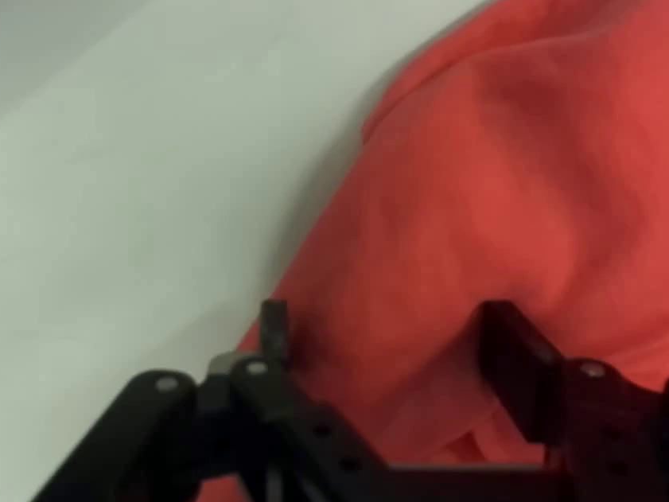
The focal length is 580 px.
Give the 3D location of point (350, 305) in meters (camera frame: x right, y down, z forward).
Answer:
(0.004, 0.014, 0.153)

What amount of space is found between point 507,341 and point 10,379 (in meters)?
0.152

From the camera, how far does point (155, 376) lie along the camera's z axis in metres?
0.113

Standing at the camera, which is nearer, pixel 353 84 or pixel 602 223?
pixel 602 223

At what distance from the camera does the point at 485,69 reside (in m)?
0.159

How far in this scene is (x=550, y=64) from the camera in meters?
0.155

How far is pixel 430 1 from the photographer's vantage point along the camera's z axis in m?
0.178

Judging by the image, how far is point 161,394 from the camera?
4.30 inches

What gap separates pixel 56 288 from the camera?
178 millimetres

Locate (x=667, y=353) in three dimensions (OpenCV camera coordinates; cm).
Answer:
(8.9, 2.8, 16.9)

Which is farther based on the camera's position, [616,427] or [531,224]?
[531,224]

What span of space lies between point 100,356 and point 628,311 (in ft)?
0.501

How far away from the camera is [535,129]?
0.157 meters

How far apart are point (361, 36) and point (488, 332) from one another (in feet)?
0.307

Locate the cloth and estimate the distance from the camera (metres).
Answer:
(474, 196), 0.155 metres

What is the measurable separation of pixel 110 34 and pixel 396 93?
0.088m

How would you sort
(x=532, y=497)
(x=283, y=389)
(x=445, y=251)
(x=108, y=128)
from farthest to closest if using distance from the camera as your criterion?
(x=108, y=128), (x=445, y=251), (x=283, y=389), (x=532, y=497)

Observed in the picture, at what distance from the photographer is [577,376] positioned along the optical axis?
125mm
